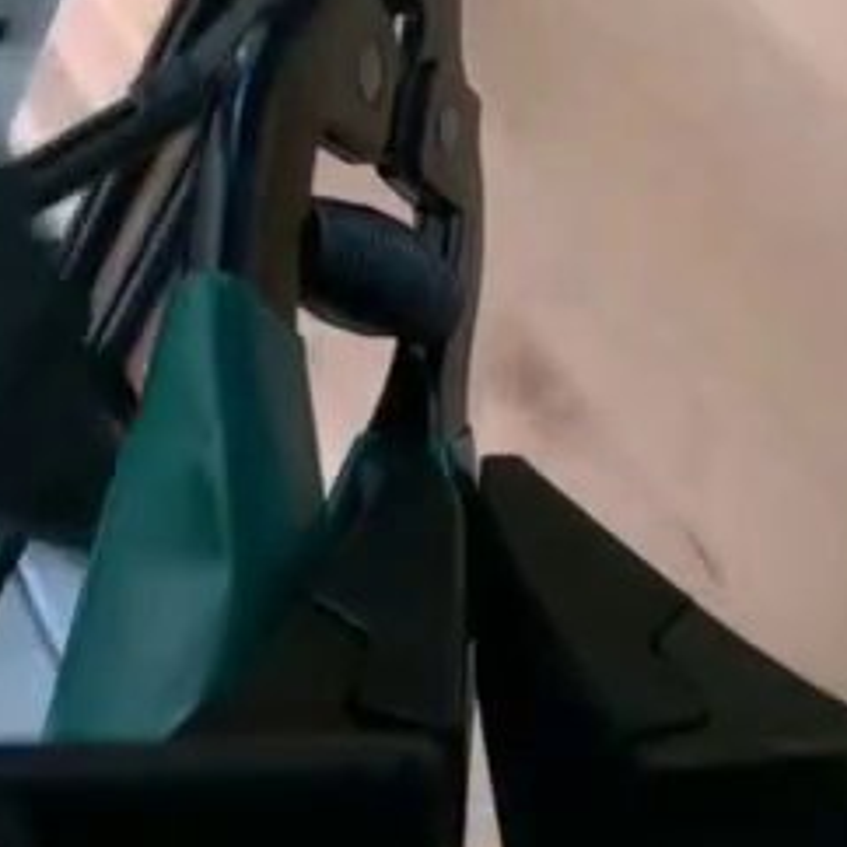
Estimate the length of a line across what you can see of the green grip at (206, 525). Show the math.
Actual size ≈ 1.6 cm
Edges: (105, 498), (315, 555)
Size in pixels = √((315 - 105)² + (555 - 498)²) = 218 px
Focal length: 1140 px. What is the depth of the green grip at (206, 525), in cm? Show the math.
Distance = focal length × actual size / size in pixels = 1140 × 1.6 / 218 = 8.4 cm
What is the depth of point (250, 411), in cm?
8.0
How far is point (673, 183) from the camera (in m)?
0.396
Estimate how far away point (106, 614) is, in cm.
7.9
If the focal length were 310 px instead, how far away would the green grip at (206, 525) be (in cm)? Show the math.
Distance = focal length × actual size / size in pixels = 310 × 1.6 / 218 = 2.3 cm
